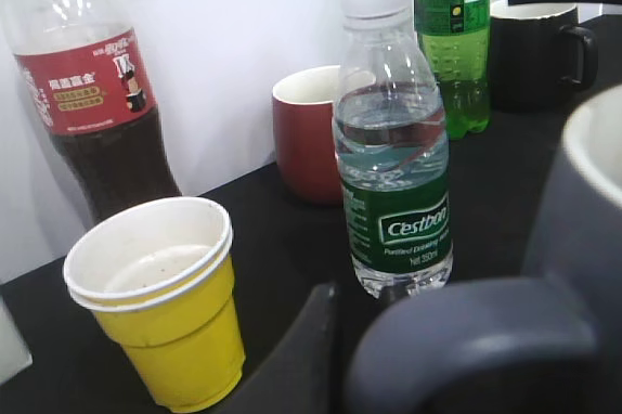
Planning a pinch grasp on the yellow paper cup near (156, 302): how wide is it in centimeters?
about 5.8 cm
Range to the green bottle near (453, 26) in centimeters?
about 41.5 cm
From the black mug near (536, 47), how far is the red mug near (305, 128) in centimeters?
about 23.2 cm
